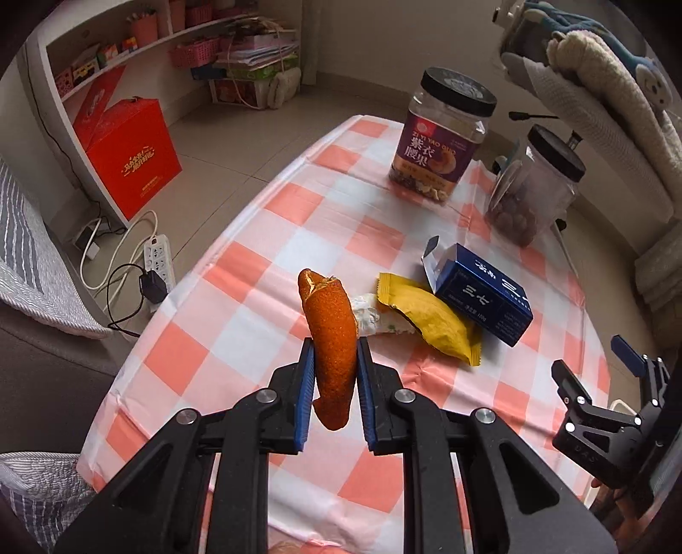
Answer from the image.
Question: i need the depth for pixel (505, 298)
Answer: ~21.3 cm

